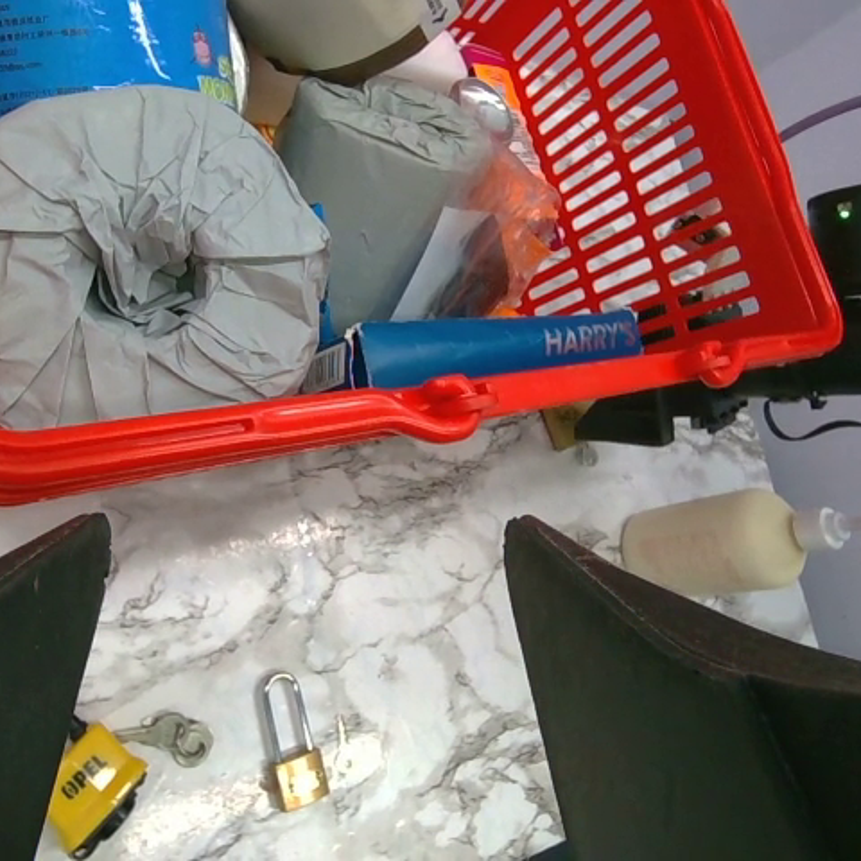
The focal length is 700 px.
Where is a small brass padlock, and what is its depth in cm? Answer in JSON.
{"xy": [300, 775], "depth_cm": 39.9}
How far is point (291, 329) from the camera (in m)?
0.210
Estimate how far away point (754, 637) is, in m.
0.081
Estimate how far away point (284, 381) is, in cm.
21.1
